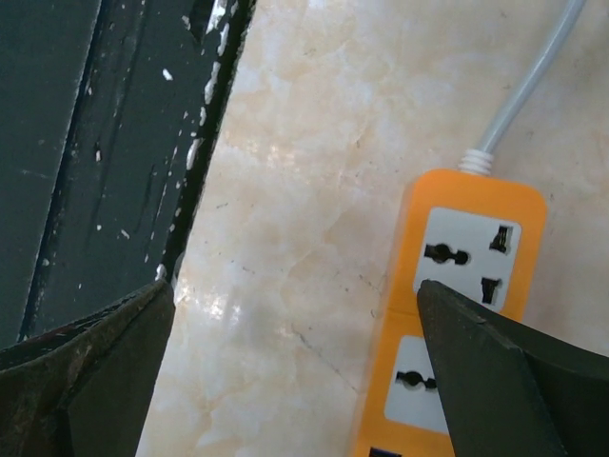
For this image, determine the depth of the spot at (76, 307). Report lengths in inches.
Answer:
About 8.0 inches from the camera.
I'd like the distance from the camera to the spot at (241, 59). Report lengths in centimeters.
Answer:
The spot at (241, 59) sits about 19.1 centimeters away.
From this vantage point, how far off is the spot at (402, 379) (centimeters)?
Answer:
Maybe 15.5 centimeters.
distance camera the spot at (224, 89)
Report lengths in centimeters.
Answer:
It's roughly 19.2 centimeters from the lens.
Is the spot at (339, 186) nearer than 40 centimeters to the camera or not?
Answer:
yep
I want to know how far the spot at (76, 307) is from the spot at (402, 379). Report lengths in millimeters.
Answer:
The distance is about 159 millimeters.
